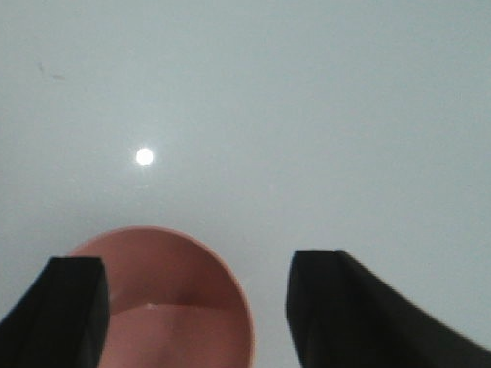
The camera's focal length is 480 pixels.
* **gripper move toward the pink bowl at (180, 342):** 0.3 inches to the left; 6.1 inches down; 6.2 inches forward
